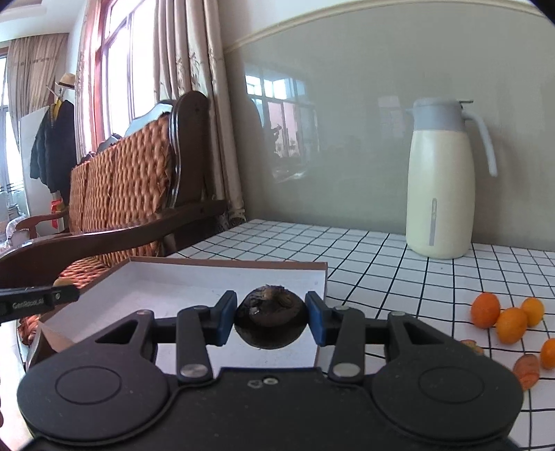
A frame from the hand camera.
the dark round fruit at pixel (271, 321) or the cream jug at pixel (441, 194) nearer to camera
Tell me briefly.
Looks like the dark round fruit.
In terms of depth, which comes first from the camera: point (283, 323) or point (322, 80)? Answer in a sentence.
Point (283, 323) is closer to the camera.
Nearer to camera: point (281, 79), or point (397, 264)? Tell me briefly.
Point (397, 264), I think.
